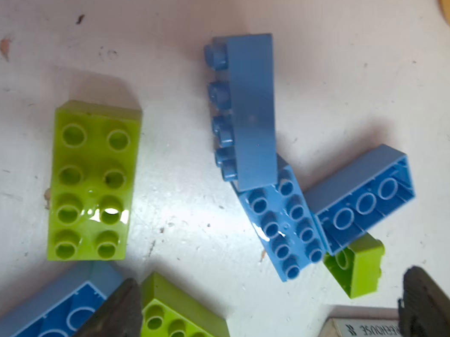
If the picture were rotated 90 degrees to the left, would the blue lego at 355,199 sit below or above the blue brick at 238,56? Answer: above
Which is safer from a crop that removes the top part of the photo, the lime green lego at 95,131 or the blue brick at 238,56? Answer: the lime green lego
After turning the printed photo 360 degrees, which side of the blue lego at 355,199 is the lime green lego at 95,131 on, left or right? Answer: left
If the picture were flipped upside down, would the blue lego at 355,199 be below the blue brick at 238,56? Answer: no
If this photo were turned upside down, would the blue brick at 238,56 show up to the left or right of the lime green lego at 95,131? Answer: left
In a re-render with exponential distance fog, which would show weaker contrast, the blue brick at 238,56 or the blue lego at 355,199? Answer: the blue lego
